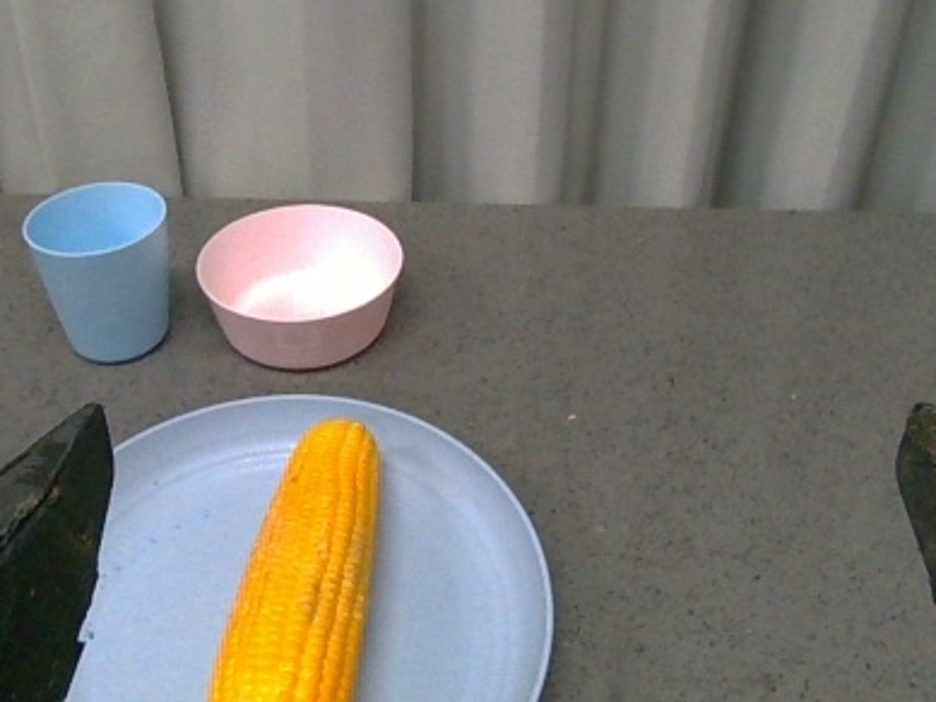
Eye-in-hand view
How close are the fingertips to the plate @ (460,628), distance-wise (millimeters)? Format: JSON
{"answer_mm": 322}
